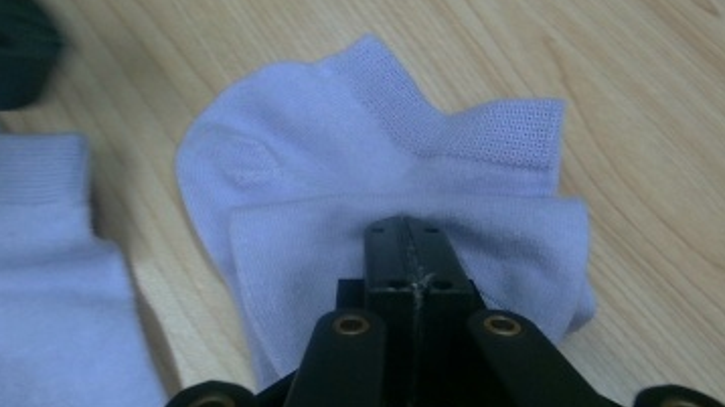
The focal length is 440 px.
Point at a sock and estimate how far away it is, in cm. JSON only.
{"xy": [47, 395], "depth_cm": 9.7}
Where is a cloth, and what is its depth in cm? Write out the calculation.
Position in the image: (323, 150)
Edge pixels: (198, 229), (558, 173)
Size in pixels = √((558 - 198)² + (229 - 173)²) = 364 px
Actual size ≈ 8.4 cm
Depth = focal length · actual size / size in pixels = 440 · 8.4 / 364 = 10.2 cm
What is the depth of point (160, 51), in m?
0.132
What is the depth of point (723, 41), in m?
0.146
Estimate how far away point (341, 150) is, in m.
0.105
